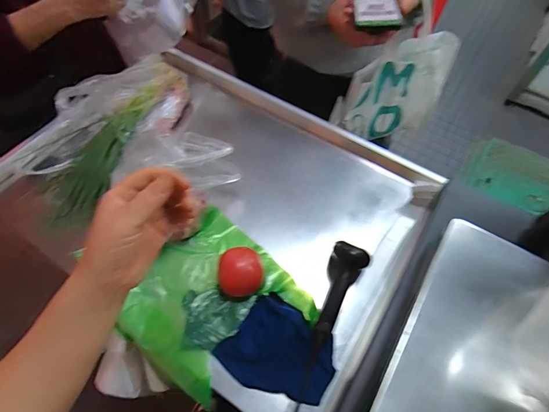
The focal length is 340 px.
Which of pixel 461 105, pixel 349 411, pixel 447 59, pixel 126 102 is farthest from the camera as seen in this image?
pixel 461 105

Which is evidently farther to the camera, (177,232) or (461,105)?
(461,105)

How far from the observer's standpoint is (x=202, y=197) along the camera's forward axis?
0.602 m

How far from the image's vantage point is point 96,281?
0.278 m

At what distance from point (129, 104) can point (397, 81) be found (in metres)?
0.602

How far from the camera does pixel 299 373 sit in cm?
51.3

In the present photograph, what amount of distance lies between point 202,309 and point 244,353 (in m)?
0.092

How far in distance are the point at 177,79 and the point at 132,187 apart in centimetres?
52.5

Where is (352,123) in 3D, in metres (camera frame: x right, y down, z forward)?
(0.204, -0.216, 0.890)

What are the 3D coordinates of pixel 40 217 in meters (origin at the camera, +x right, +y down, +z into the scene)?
(-0.464, 0.024, 0.675)

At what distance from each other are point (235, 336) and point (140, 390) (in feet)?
0.814

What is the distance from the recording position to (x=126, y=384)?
1.984 ft

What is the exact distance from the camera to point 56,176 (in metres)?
0.657

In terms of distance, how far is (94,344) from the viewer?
309 millimetres

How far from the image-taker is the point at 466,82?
2.064m

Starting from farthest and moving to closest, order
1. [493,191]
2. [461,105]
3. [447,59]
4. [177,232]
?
[461,105] > [493,191] > [447,59] > [177,232]

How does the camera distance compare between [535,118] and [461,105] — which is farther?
[461,105]

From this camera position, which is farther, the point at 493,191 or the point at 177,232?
the point at 493,191

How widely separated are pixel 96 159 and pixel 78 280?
423 mm

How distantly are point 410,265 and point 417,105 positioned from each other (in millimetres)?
555

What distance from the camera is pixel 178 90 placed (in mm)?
745

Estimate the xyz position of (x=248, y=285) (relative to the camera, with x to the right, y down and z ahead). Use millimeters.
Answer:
(-41, 123, 527)

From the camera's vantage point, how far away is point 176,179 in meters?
0.281
